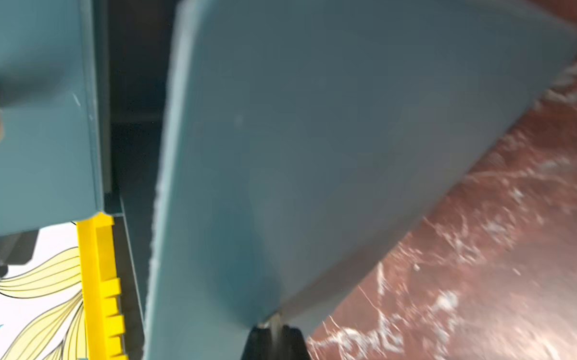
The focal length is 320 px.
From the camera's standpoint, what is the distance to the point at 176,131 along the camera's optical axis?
0.045 meters

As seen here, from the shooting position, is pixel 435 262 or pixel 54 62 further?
pixel 435 262

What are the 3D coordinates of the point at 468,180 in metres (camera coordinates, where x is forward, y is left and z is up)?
(0.162, -0.086, 0.000)

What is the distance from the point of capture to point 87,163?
16.8 centimetres

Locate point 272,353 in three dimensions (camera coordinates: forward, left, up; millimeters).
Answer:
(87, 4, -42)

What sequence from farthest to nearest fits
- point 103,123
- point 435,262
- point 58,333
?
point 58,333, point 435,262, point 103,123

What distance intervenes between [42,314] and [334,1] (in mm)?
786

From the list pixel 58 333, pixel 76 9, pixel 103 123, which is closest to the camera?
pixel 76 9

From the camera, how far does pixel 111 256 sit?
0.513 m

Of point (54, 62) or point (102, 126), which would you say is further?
point (102, 126)

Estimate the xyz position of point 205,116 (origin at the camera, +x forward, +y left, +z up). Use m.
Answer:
(0.046, 0.012, 0.009)

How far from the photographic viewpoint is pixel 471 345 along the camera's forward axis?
0.566 ft

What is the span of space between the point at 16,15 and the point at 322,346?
0.284 m

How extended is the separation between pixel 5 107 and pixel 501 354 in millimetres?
242

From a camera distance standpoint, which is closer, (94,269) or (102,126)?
(102,126)

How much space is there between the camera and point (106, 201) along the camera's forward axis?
207 mm

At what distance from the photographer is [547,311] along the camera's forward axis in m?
0.143

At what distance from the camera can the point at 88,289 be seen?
50.6 centimetres

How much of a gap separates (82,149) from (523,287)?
21.5cm

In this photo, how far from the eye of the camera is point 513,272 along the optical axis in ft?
0.496

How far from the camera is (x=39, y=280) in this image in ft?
2.010

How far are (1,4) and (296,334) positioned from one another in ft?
0.451

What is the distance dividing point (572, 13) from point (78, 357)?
0.823 meters
